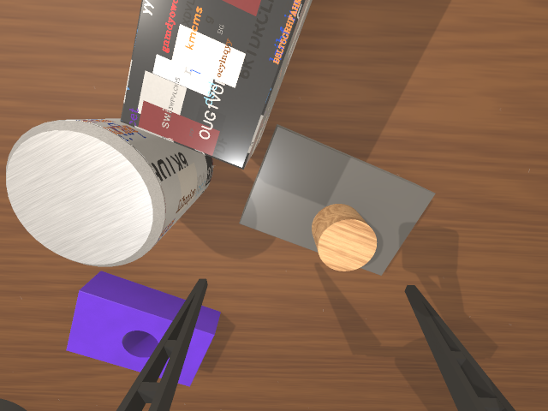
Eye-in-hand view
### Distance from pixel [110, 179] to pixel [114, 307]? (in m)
0.182

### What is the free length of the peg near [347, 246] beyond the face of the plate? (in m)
0.031

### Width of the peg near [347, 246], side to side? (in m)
0.041

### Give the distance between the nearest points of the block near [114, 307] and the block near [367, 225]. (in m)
0.125

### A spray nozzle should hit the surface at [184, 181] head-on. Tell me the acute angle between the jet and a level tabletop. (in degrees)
0

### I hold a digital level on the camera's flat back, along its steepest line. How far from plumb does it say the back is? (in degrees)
70

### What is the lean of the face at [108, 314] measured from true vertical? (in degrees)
90

